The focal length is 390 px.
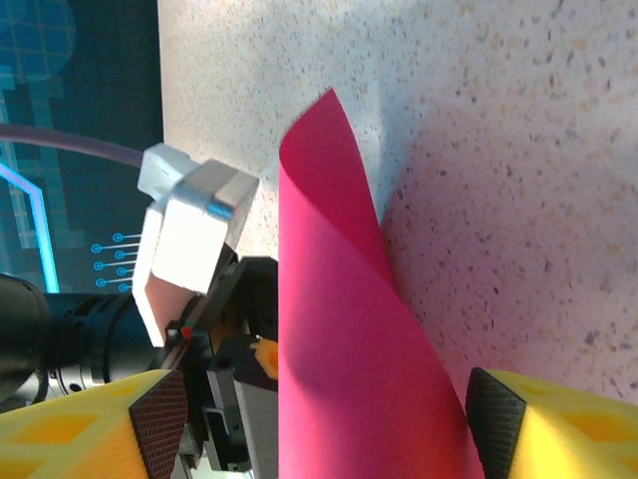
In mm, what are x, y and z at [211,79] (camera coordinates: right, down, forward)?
(-118, -179, 423)

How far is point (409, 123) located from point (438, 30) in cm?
3.9

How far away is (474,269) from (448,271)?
1.4 centimetres

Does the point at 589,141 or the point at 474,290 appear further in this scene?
the point at 474,290

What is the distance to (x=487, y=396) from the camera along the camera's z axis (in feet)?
0.27

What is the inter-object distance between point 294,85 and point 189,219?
0.541ft

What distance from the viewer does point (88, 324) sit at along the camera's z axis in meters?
0.19

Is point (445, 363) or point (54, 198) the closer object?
point (445, 363)

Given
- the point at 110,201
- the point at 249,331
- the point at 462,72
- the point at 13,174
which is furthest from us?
the point at 110,201

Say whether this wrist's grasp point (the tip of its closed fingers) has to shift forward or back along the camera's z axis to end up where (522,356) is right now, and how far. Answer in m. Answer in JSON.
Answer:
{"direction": "forward", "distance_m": 0.051}

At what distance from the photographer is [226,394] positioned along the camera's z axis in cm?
15.3

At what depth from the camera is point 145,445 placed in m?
0.07

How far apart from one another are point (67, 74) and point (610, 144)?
2.482ft

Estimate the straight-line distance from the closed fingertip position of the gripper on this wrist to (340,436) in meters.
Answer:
0.02

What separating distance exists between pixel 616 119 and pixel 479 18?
6.3 centimetres

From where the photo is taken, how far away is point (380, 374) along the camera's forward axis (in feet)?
0.32

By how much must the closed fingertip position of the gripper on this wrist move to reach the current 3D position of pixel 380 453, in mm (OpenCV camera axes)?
(13, 18, 3)

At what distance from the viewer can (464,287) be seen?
0.536 feet

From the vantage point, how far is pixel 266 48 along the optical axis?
11.72 inches

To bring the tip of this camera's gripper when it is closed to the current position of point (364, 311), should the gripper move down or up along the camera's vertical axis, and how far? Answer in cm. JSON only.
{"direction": "up", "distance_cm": 1.7}

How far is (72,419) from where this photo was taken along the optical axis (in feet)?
0.23

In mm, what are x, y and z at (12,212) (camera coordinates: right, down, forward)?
(-526, -54, 659)

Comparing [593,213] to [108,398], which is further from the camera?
[593,213]

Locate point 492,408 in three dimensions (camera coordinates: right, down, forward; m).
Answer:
(0.035, 0.034, 0.079)

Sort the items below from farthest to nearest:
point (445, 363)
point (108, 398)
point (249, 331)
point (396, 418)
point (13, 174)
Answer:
point (13, 174)
point (249, 331)
point (445, 363)
point (396, 418)
point (108, 398)

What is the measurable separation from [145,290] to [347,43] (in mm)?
164

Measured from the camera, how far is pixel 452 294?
16.9cm
